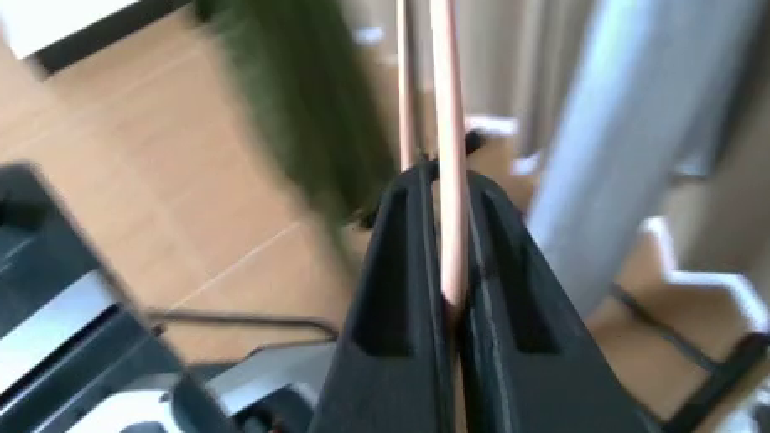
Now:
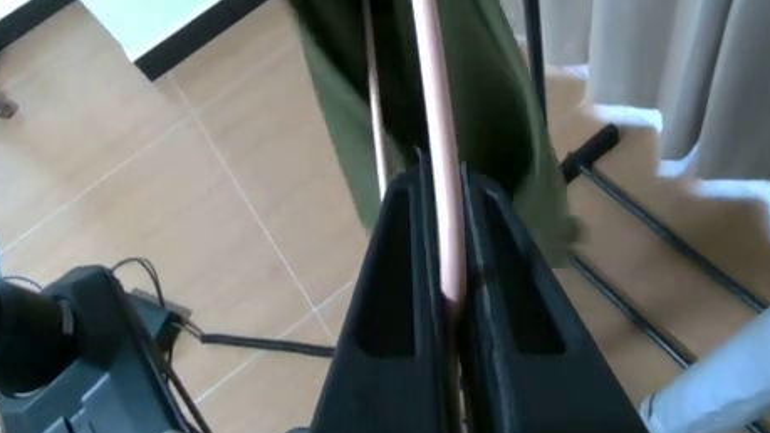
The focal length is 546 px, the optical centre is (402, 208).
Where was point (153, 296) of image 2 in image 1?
hidden
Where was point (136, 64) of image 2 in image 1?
[31, 58]
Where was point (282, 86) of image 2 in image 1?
[185, 87]
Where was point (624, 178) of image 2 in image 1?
[487, 174]
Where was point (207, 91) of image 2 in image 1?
[106, 88]
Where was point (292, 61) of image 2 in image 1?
[196, 66]
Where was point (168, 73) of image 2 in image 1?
[66, 69]
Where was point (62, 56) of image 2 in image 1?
out of view
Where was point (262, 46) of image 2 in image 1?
[167, 51]
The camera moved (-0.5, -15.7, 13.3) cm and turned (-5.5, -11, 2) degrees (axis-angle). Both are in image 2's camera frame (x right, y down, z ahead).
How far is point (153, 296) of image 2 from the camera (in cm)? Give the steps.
In image 1: hidden, so can't triangulate
Estimated depth ≈ 137.2 cm
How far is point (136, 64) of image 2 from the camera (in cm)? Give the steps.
In image 1: (31, 58)
Lens distortion: small
With the camera's turn undone = (31, 58) rotated by (5.5, 11, -2) degrees = (155, 29)
Parallax in y = 29 − 64 = -35 px
Pixels from centre = 29 − 208 = -179 px
Depth = (focal length × move down − pixels from centre × move ahead) / parallax = (546 × (-15.7) − (-179) × 13.3) / (-35) = (-8572.2 − (-2380.7)) / (-35) = -6191.5 / (-35) = 176.9 cm
